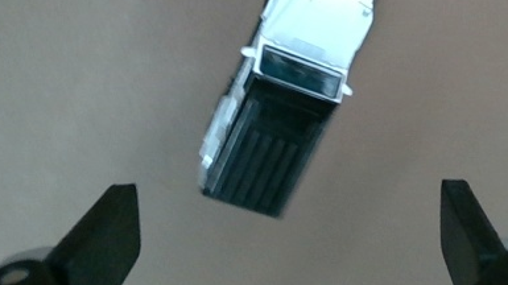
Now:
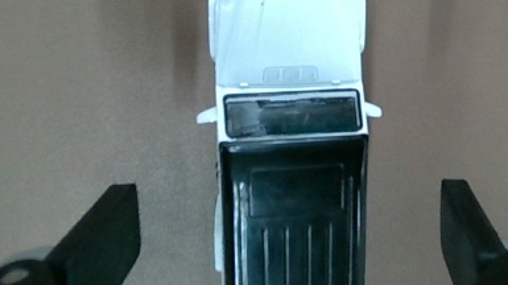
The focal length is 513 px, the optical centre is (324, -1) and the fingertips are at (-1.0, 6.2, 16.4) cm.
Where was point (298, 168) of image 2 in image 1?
[291, 106]
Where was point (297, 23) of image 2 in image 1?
[326, 20]
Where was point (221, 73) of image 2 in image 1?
[267, 29]
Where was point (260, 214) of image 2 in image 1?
[258, 122]
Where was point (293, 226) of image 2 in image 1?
[273, 136]
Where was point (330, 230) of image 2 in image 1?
[293, 147]
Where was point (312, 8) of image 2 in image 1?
[338, 15]
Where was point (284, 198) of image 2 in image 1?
[275, 119]
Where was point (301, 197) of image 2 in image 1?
[285, 122]
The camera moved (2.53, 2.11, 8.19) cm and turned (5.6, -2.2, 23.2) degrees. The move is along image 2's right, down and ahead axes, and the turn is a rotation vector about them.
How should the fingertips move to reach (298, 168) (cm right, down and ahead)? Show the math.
Match in image 1: (291, 106)
Lens distortion: small
Corrected for the turn = (291, 106) rotated by (-5.6, 2.2, -23.2) degrees = (366, 159)
Disparity in x = 366 − 298 = 68 px
Pixels from centre = 366 − 324 = 42 px
Depth = (focal length × move right − pixels from centre × move ahead) / disparity = (513 × 2.53 − 42 × 8.19) / 68 = (1297.89 − 343.98) / 68 = 953.91 / 68 = 14.0 cm
Right of the camera = (x − centre x) × depth / focal length = (298 − 324) × 14.0 / 513 = -0.7 cm
Down from the camera = (y − centre y) × depth / focal length = (168 − (-1)) × 14.0 / 513 = 4.6 cm
Offset = (right, down, depth) − fingertips = (-0.7, 4.6, 14.0) − (-1.0, 6.2, 16.4) = (0.3, -1.6, -2.4) cm
Between the fingers? maybe
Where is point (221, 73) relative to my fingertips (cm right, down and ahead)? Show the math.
Match in image 1: (267, 29)
Lens distortion: small
Corrected for the turn = (267, 29) rotated by (-5.6, 2.2, -23.2) degrees = (312, 95)
Disparity in x = 312 − 221 = 91 px
Pixels from centre = 312 − 324 = -12 px
Depth = (focal length × move right − pixels from centre × move ahead) / disparity = (513 × 2.53 − (-12) × 8.19) / 91 = (1297.89 − (-98.28)) / 91 = 1396.17 / 91 = 15.3 cm
Right of the camera = (x − centre x) × depth / focal length = (221 − 324) × 15.3 / 513 = -3.1 cm
Down from the camera = (y − centre y) × depth / focal length = (73 − (-1)) × 15.3 / 513 = 2.2 cm
Offset = (right, down, depth) − fingertips = (-3.1, 2.2, 15.3) − (-1.0, 6.2, 16.4) = (-2.1, -4.0, -1.1) cm
Between the fingers? no
